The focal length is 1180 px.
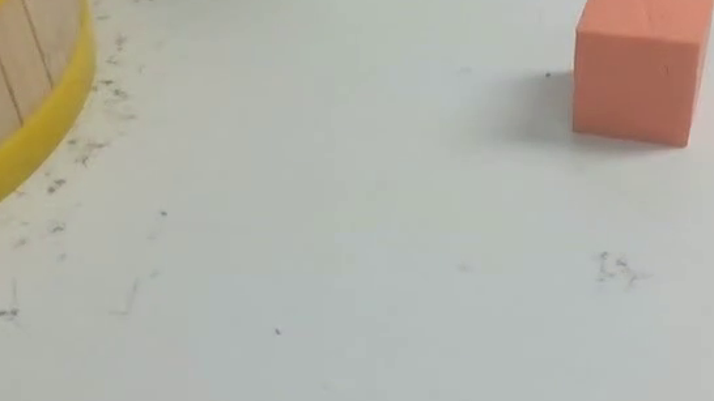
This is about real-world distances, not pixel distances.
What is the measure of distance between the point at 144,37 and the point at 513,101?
0.437ft

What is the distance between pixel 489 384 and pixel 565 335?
0.025 meters

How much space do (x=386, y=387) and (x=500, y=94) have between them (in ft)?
0.401

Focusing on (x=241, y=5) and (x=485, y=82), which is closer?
(x=485, y=82)

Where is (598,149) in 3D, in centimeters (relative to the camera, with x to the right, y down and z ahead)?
(7.1, -1.5, 34.9)

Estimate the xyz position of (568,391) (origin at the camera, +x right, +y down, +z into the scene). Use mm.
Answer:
(51, 46, 282)

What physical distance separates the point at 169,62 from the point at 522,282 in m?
0.158

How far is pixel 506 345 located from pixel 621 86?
0.091 m

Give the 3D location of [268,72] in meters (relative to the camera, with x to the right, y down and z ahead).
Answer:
(-0.029, -0.042, 0.394)

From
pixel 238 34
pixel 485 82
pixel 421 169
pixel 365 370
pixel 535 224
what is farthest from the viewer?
pixel 238 34

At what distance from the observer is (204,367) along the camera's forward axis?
30.0 centimetres

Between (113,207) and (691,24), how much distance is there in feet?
0.567

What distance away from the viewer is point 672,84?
33.3cm

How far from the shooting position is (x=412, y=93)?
378 mm

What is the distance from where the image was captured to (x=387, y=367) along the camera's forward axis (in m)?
0.294

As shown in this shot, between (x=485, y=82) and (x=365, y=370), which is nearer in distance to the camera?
(x=365, y=370)

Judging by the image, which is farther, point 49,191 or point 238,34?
point 238,34

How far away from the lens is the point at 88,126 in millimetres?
382

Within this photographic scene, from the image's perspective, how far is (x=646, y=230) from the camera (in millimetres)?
322

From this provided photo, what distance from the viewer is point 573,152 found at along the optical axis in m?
0.349

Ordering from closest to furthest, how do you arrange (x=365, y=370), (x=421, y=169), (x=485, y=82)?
(x=365, y=370), (x=421, y=169), (x=485, y=82)

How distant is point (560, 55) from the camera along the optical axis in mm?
387

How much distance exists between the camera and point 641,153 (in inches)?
13.61
